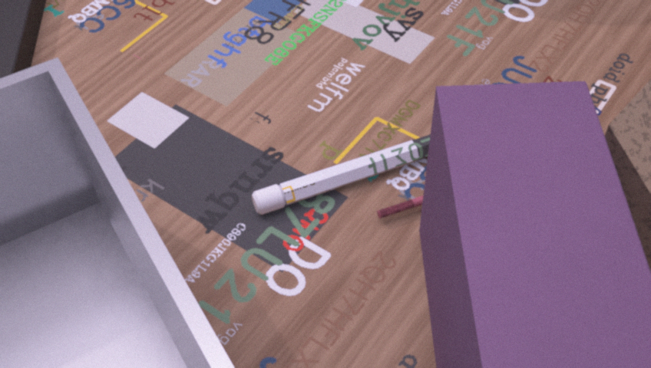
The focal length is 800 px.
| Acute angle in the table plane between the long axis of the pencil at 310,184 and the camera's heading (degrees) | 69 |
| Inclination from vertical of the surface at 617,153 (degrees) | 0 |
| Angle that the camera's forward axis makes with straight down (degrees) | 39 |
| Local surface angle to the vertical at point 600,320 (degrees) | 90 |
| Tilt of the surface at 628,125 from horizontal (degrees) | 42 |
